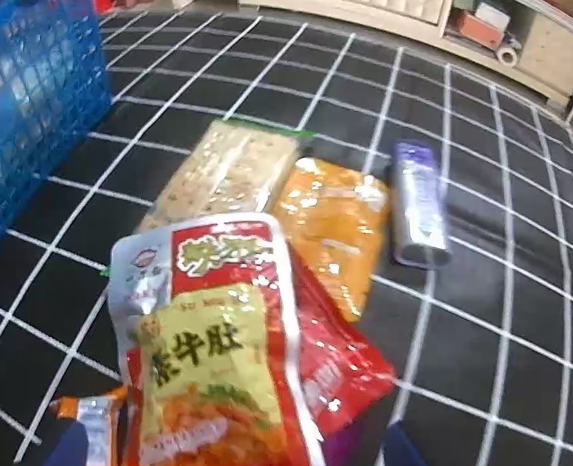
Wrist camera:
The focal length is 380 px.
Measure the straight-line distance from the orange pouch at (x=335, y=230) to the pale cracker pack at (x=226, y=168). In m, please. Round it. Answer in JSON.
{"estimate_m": 0.07}
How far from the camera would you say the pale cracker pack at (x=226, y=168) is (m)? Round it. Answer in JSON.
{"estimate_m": 0.21}
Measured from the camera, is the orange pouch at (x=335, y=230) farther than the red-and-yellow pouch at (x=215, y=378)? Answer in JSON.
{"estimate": true}
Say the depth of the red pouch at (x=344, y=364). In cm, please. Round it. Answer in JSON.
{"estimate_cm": 15}
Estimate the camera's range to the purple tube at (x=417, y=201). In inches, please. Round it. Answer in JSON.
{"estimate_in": 8}
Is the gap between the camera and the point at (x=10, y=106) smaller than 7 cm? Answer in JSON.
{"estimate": false}
